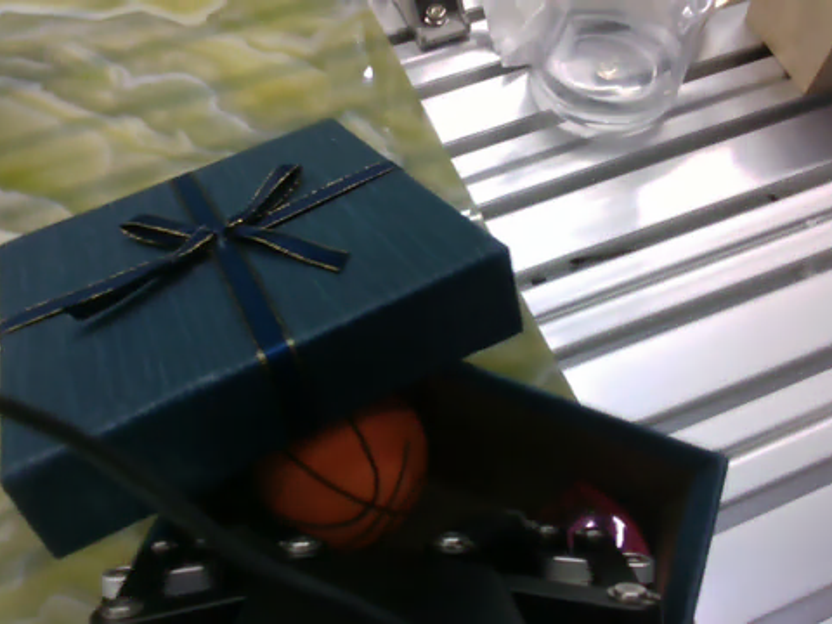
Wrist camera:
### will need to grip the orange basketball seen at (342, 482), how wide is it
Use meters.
0.051

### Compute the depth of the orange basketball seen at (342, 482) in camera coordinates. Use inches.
9.5

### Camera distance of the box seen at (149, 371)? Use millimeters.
225

